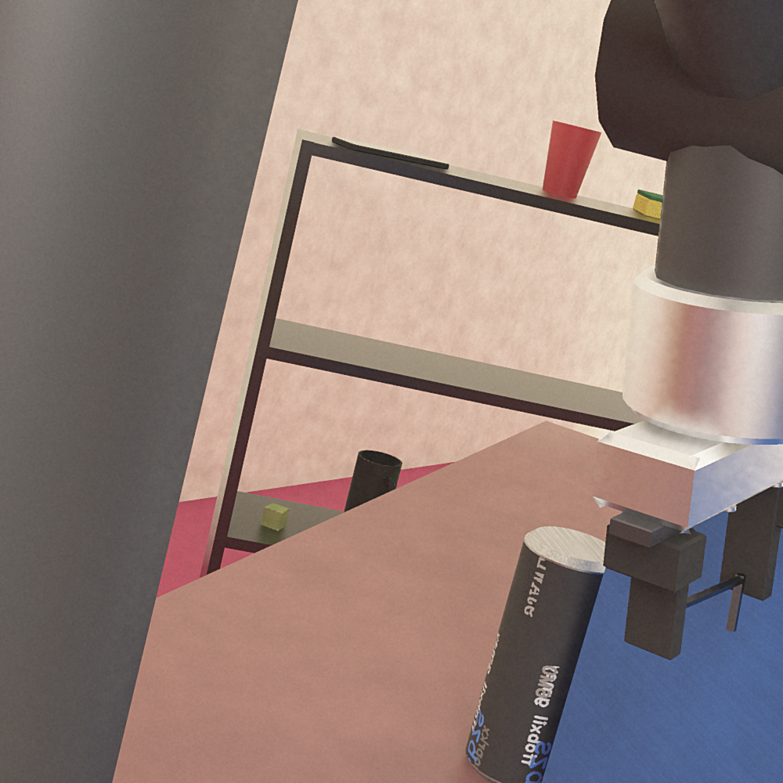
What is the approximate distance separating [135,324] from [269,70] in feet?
0.11

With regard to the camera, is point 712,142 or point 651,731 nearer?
point 712,142

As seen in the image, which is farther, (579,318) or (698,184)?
(579,318)

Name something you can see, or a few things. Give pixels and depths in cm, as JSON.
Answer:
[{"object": "hex key", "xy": [723, 586], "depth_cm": 47.6}]

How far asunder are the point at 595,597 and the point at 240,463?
118.0cm

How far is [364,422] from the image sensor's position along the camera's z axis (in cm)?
407.9

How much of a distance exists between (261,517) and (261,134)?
1.80 metres

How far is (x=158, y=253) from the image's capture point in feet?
0.50

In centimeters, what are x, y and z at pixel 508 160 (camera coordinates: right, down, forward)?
(37.2, -73.6, 420.4)

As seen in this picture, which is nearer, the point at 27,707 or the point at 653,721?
the point at 27,707

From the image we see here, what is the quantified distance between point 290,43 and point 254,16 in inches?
128.72

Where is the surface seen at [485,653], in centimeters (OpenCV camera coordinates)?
(6.1, 17.0, 86.0)

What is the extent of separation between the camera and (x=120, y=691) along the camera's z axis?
175 mm

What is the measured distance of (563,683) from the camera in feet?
2.23

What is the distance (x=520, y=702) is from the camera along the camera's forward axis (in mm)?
683

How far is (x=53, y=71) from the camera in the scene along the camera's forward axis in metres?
0.14

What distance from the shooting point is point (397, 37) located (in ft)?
11.82

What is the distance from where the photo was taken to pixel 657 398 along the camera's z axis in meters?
0.42
